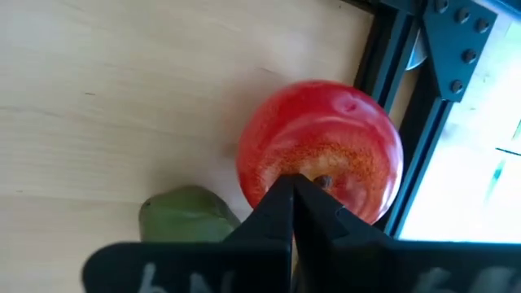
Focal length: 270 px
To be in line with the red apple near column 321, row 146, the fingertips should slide 15 mm right.
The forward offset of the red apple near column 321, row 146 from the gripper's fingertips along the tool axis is 8 mm.
